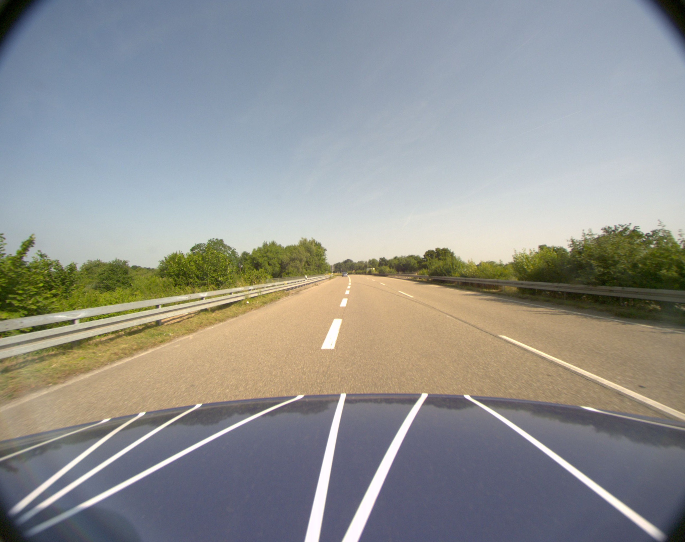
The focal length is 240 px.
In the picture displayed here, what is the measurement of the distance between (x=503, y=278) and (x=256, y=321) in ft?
46.6

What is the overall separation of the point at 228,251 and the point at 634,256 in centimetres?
8445

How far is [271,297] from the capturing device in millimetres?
14662

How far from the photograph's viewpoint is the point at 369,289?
20612 millimetres

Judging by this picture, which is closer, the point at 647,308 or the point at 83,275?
the point at 647,308

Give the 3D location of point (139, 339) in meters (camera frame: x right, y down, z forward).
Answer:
(-5.17, 1.67, 6.09)

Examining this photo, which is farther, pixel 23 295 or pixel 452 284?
pixel 452 284

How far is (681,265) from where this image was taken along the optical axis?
20.3ft

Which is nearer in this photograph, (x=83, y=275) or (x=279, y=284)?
(x=83, y=275)

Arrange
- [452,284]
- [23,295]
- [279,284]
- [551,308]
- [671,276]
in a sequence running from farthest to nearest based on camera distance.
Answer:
[452,284]
[279,284]
[551,308]
[671,276]
[23,295]

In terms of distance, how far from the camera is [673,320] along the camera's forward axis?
20.9 feet

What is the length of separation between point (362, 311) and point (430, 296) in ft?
19.4

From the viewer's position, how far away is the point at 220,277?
1520cm

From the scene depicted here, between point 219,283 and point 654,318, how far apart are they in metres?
18.6

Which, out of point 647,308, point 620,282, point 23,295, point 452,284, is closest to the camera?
point 23,295

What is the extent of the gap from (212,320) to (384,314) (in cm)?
626

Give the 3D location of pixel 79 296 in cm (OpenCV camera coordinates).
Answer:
(-860, 74, 784)

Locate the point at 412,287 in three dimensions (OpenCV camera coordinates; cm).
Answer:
(599, 120, 2098)

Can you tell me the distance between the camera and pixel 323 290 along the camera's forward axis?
2197 centimetres

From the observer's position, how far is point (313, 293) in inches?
744

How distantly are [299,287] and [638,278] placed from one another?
21.5 m

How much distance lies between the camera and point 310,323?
797 centimetres

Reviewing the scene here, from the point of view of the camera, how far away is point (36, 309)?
234 inches
